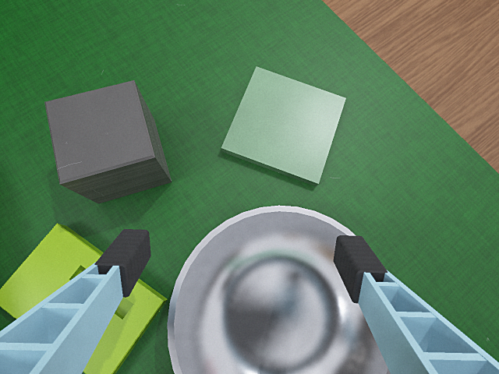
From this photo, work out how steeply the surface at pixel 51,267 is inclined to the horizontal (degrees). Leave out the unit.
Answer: 0
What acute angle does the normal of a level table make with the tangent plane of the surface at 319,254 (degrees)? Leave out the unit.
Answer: 51
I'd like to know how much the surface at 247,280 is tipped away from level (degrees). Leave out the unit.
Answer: 0
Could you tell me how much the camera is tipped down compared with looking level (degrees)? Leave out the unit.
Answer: 74
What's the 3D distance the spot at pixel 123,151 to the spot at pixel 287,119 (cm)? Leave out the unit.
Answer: 10.0
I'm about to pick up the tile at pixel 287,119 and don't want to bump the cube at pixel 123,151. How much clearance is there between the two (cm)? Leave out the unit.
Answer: 3.4
